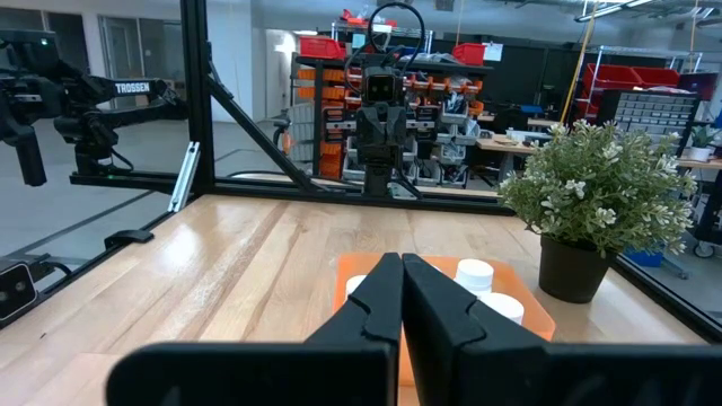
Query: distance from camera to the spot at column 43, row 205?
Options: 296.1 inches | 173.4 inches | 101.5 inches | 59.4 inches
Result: 101.5 inches
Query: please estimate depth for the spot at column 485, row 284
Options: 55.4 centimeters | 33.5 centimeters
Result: 33.5 centimeters
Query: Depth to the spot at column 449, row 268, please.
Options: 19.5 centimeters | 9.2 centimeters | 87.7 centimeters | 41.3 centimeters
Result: 41.3 centimeters
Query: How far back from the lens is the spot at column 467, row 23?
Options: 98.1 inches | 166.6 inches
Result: 166.6 inches
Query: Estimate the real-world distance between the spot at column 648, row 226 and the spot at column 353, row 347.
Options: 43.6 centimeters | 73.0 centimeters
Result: 43.6 centimeters
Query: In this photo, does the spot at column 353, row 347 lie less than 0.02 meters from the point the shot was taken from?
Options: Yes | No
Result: No
